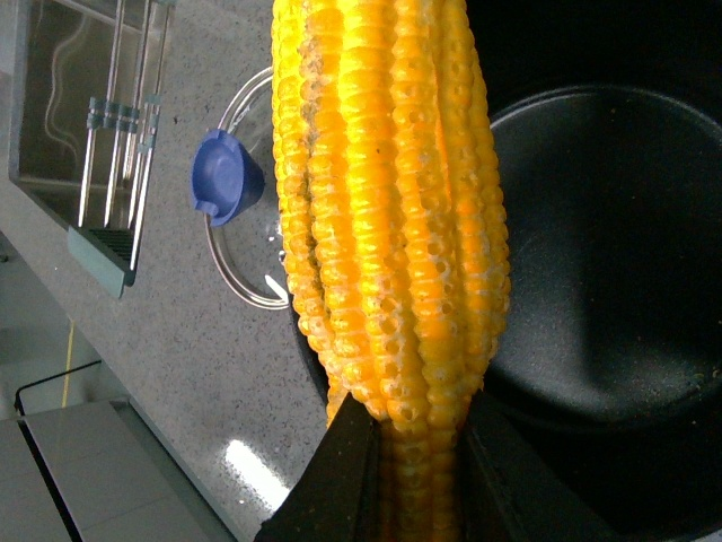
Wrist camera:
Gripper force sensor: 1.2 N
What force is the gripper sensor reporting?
The gripper force sensor reads 1.2 N.

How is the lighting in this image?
Uneven, with deep shadows

Tell me the distance between the camera and the corn @ (389,216). (Unit: cm)
About 7.8 cm from the camera.

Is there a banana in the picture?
No, there is no banana in view.

what is distance of the point at (235,491) to the camera
(Unit: cm)
The camera is 35.4 cm from the point at (235,491).

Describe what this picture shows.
A yellow ear of corn is held by a dark gripper over a black pan on a speckled grey counter, with a blue-knobbed clear lid and a metal rack nearby.

